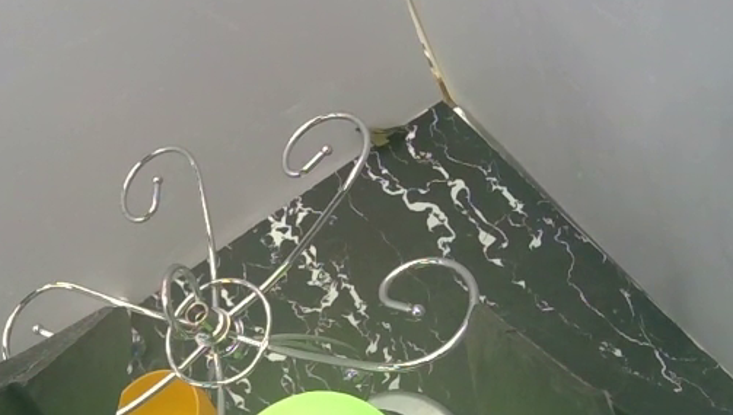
### What's the distance from my viewpoint to the spot at x=283, y=34 in metres? Round it. Leave out the unit.
0.64

### Please identify which of the spot at x=114, y=293 and the spot at x=634, y=194 is nearest the camera.
spot at x=634, y=194

### Answer this for the image: the spot at x=56, y=252 closer to the camera than the spot at x=631, y=107?
no

### which of the spot at x=66, y=51 and the spot at x=684, y=56 does the camera see from farther away
spot at x=66, y=51

